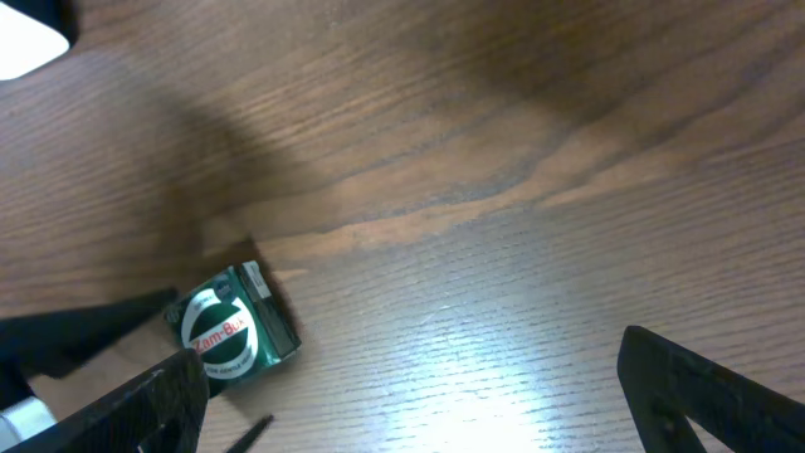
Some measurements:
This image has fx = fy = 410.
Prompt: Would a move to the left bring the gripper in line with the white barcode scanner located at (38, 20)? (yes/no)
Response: Yes.

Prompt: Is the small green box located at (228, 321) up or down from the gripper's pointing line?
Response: Down.

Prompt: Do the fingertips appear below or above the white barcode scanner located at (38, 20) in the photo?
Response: Below.

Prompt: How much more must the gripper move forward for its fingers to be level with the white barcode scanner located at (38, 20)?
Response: 22.3 centimetres.

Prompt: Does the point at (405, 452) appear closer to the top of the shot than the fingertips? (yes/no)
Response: No.

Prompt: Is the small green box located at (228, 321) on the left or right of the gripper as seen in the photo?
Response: Left.

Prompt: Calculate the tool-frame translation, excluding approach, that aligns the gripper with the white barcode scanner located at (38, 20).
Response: 23.8 centimetres to the left and 8.2 centimetres up.

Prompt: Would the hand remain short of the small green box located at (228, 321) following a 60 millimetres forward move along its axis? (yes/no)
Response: Yes.

